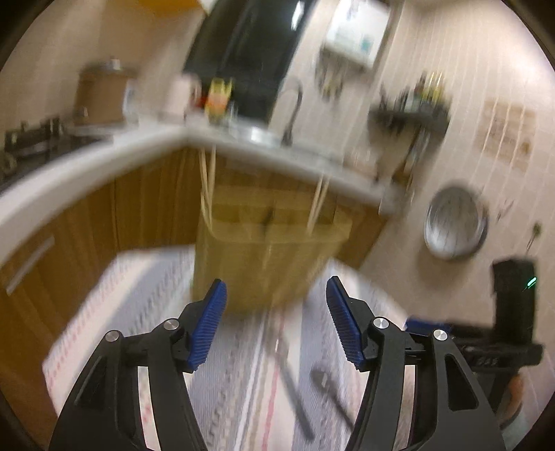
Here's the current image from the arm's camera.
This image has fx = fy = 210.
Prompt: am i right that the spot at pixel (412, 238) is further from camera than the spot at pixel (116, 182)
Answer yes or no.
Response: Yes.

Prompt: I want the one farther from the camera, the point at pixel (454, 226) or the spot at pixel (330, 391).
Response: Seen from the camera, of the point at pixel (454, 226) and the spot at pixel (330, 391) the further one is the point at pixel (454, 226).

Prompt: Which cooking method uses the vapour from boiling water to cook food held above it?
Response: Steaming

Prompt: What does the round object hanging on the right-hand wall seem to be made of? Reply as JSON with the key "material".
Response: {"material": "metal"}

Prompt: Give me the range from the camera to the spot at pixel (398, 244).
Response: From the lens, the spot at pixel (398, 244) is about 35.5 inches away.

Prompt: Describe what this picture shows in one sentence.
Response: A blurry kitchen with a pale counter over wooden cabinets, a tan box-like container in the middle, long-handled utensils lying below it, and black gripper fingers in the foreground.

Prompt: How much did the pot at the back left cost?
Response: Can't tell from the photo

